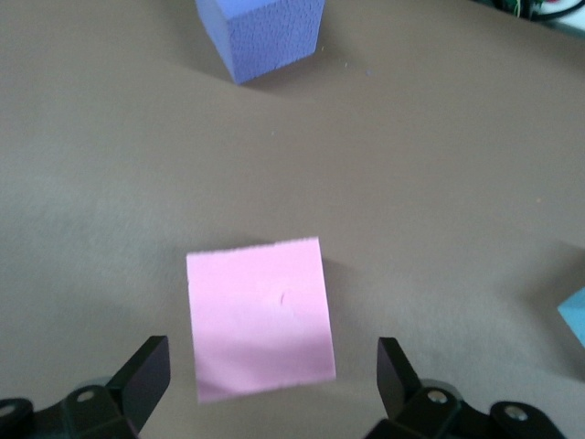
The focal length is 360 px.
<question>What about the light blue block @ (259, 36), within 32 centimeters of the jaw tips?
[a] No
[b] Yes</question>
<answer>b</answer>
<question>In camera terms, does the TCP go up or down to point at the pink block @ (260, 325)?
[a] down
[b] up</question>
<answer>b</answer>
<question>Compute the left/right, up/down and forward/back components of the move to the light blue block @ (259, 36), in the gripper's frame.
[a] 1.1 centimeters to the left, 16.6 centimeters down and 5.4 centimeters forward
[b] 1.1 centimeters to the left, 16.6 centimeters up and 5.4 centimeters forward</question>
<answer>b</answer>
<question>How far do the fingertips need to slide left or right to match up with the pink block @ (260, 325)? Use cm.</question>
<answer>0.4 centimeters to the left</answer>
